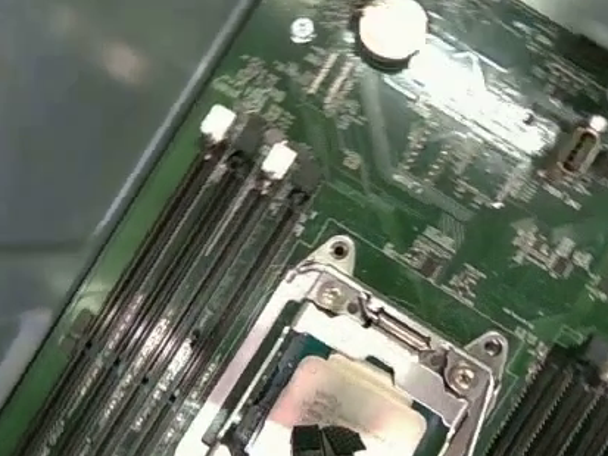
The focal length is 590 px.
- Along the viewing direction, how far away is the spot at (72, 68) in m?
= 0.109
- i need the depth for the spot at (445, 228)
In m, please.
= 0.182
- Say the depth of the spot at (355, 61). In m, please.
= 0.183
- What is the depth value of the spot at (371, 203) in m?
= 0.182
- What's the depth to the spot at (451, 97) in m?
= 0.183
